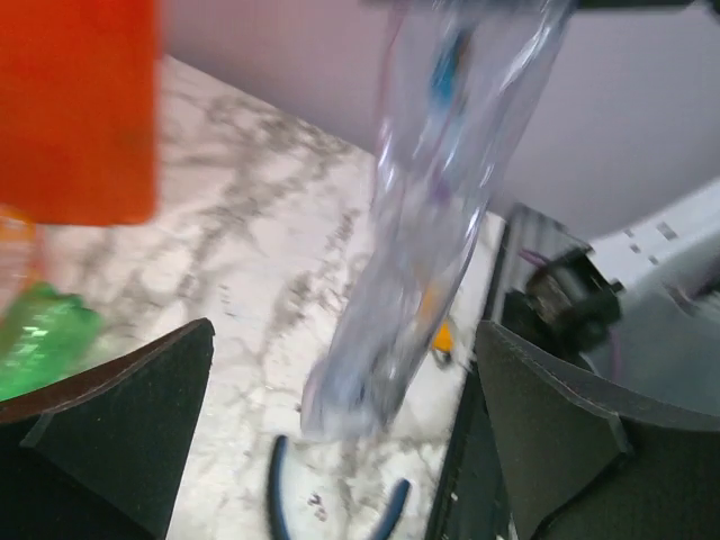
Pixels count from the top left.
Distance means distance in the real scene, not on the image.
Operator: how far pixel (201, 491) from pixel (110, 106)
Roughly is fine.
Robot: 326 millimetres
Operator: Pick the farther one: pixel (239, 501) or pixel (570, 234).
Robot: pixel (570, 234)
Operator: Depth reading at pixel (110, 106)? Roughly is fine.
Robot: 374 millimetres
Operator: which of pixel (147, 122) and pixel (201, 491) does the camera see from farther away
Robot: pixel (147, 122)
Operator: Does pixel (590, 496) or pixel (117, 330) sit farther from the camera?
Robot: pixel (117, 330)
